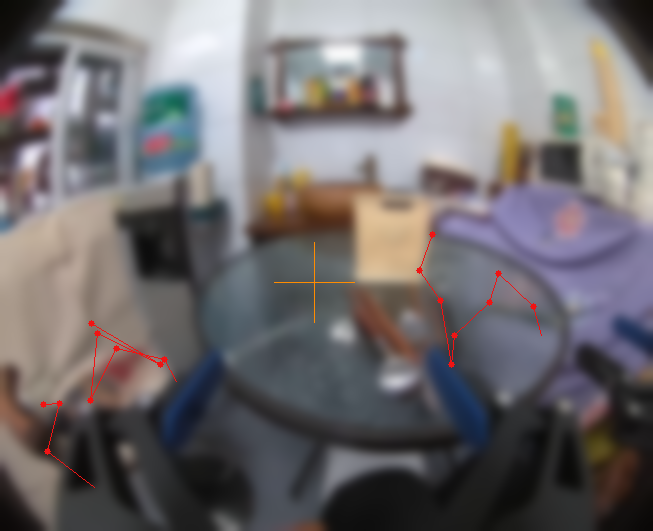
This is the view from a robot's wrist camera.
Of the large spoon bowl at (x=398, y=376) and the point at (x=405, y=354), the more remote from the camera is the point at (x=405, y=354).
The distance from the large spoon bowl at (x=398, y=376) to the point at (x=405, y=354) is 41 mm.
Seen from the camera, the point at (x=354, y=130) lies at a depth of 1204 mm.
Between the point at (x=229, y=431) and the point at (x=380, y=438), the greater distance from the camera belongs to the point at (x=229, y=431).
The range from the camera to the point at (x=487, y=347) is 267 mm.
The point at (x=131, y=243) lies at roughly 832 mm from the camera.
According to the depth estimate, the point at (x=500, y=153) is 1124 mm from the camera.
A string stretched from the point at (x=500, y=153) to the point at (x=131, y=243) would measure 2025 mm.
